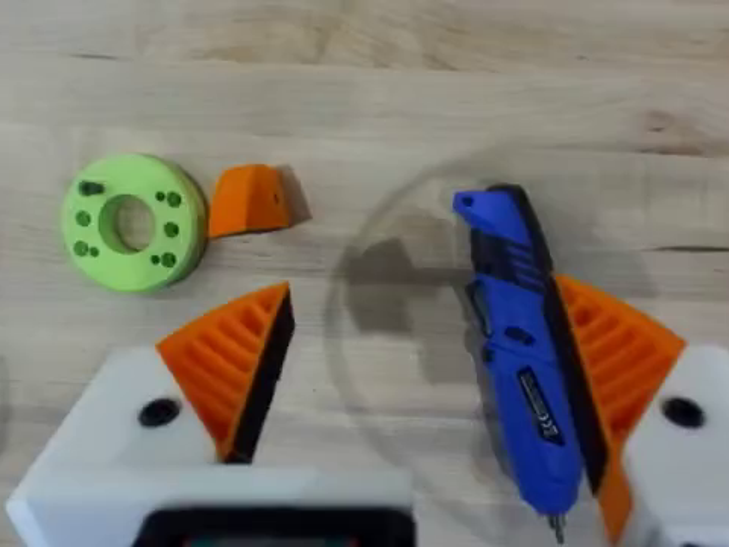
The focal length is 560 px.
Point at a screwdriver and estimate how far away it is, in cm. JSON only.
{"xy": [521, 350], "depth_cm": 32.5}
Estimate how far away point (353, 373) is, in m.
0.374
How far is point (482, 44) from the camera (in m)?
0.349
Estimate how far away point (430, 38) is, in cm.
35.0
